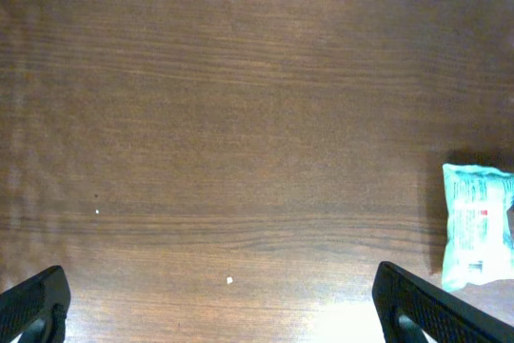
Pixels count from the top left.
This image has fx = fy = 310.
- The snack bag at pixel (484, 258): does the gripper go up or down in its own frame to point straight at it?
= down
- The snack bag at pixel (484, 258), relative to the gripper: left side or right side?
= right
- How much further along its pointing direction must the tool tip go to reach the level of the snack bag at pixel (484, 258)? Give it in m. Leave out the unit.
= 0.157
